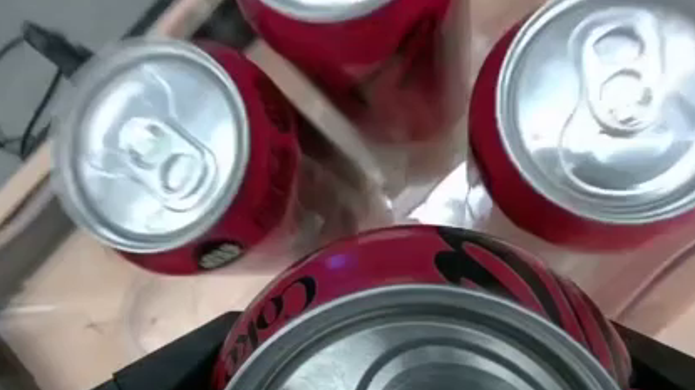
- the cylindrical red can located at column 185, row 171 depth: 13.4 cm
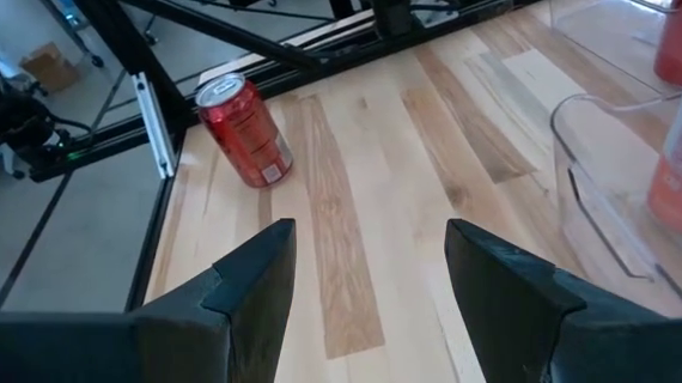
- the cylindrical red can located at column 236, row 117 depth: 38.4 cm
